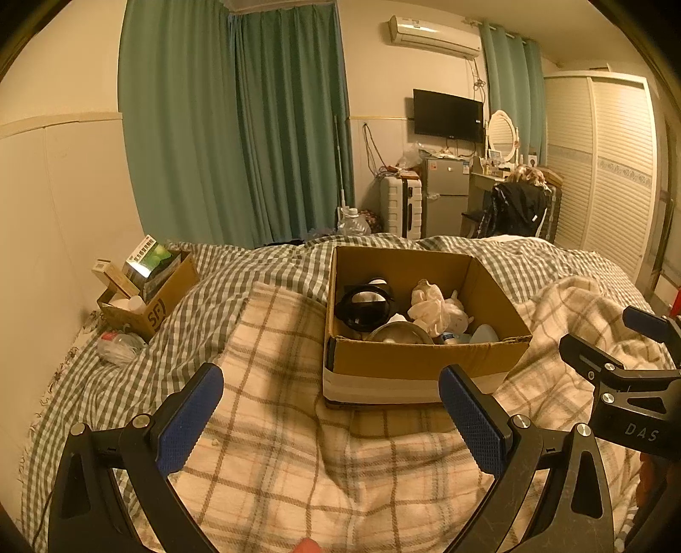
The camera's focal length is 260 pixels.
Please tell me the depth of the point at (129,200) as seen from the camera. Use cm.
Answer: 59.7
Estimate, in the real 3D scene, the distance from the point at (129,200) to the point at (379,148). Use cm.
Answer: 202.4
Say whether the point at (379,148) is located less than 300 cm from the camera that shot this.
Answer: Yes.
